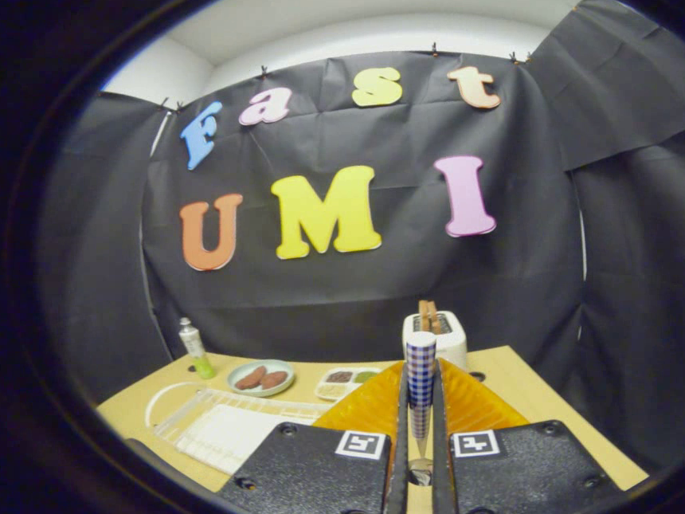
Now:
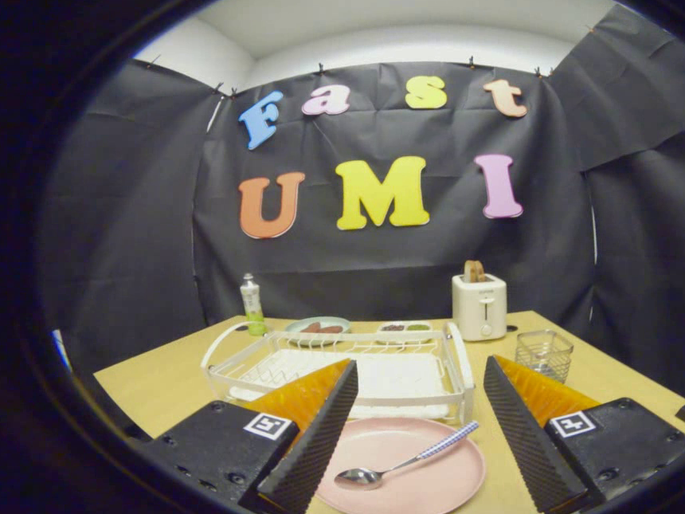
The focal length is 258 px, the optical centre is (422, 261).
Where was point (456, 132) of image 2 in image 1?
[412, 132]
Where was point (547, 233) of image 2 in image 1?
[526, 249]
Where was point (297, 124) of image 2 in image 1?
[235, 137]
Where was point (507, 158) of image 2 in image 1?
[476, 160]
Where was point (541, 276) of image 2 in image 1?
[518, 302]
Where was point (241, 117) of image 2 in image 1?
[183, 134]
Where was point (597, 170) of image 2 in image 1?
[587, 169]
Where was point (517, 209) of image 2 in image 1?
[488, 224]
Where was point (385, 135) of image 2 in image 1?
[328, 142]
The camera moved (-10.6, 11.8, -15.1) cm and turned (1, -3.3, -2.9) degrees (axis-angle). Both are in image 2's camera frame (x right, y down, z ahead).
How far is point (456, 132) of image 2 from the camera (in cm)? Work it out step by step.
Match in image 1: (412, 132)
Lens distortion: too large to triangulate
Estimated depth ≈ 93.2 cm
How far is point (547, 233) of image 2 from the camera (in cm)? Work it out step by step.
Match in image 1: (526, 249)
Lens distortion: too large to triangulate
Estimated depth ≈ 95.0 cm
